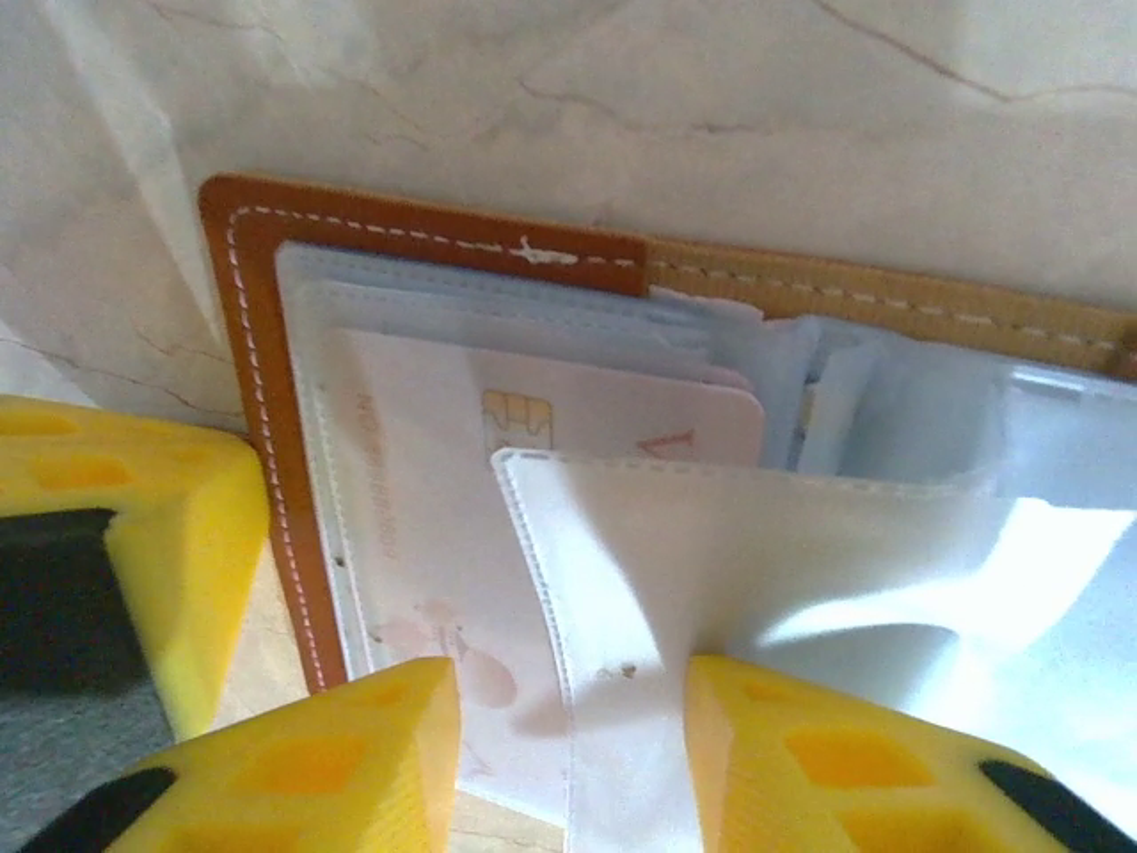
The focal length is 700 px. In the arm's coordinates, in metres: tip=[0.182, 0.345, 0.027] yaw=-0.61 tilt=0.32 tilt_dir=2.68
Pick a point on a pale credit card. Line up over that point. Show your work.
Pale credit card: at (533, 438)
Spot straight below the gripper: (579, 671)
Error right in the image ~ -0.005 m
Error up in the image ~ 0.035 m
Image right, in the arm's axes = (cos(yaw), sin(yaw)) = (cos(-0.61), sin(-0.61)) = (0.820, -0.573)
Image up, in the arm's axes = (-sin(yaw), cos(yaw)) = (0.573, 0.820)
Move = error right * image right + error up * image up = -0.005 * (0.820, -0.573) + 0.035 * (0.573, 0.820) = (0.016, 0.032) m
New position = tip + move = (0.182, 0.345) + (0.016, 0.032) = (0.198, 0.377) m
Distance to move = sqrt(0.016**2 + 0.032**2) = 0.036 m
Lined up to begin with (within 0.02 m)? 0.036 >= 0.02, so no
